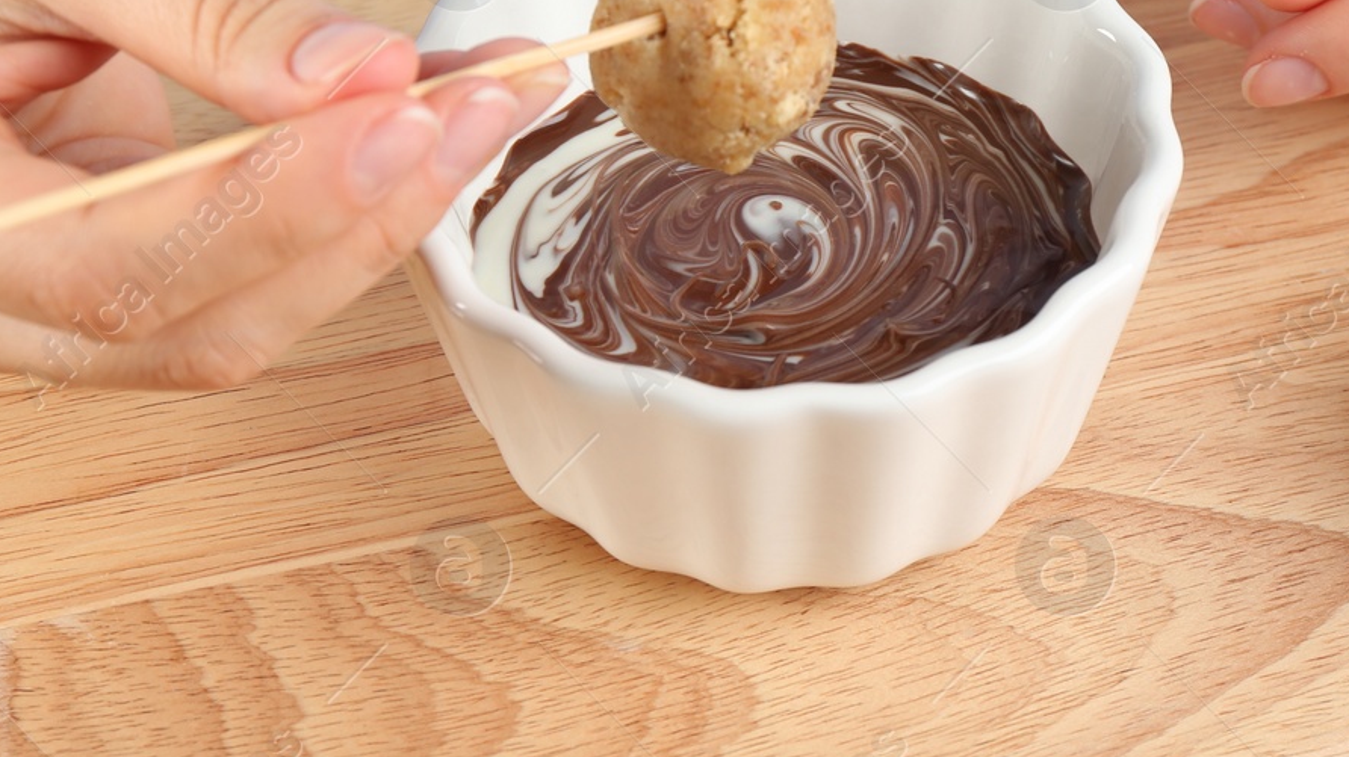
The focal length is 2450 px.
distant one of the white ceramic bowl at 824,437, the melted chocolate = The melted chocolate.
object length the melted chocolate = 9.6 cm.
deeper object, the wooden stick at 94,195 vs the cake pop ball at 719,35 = The cake pop ball.
